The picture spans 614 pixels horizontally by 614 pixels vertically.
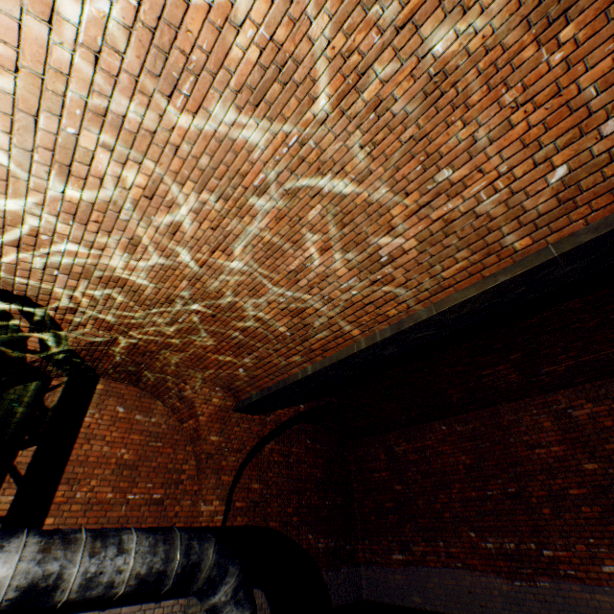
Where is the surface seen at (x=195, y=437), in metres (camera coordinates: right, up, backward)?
(-2.39, -2.81, -6.58)

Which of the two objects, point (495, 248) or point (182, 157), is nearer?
point (182, 157)

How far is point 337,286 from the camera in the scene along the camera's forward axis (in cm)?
376

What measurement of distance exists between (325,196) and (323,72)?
96 cm

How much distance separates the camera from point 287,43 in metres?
1.94

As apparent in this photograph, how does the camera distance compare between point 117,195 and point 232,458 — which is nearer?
point 117,195

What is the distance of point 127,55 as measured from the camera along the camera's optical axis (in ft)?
6.17

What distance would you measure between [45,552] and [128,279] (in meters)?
2.82

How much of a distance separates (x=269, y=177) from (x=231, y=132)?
46cm

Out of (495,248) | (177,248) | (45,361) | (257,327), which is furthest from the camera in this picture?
(45,361)

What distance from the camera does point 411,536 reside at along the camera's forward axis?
7535mm

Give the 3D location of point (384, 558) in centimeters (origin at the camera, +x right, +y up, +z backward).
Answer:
(197, -642, -783)

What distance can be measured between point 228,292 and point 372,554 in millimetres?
8335

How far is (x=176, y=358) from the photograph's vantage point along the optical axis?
17.8ft

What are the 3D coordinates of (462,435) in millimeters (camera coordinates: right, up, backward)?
(3801, -3122, -7484)

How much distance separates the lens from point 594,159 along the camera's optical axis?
2.41 m

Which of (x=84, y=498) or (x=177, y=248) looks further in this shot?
(x=84, y=498)

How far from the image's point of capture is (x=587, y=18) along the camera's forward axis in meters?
1.86

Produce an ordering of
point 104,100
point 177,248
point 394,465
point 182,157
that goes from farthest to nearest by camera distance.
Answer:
point 394,465 → point 177,248 → point 182,157 → point 104,100

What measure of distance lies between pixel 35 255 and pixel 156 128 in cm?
207

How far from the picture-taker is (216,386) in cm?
614

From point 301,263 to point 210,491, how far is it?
216 inches

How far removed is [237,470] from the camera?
717 cm
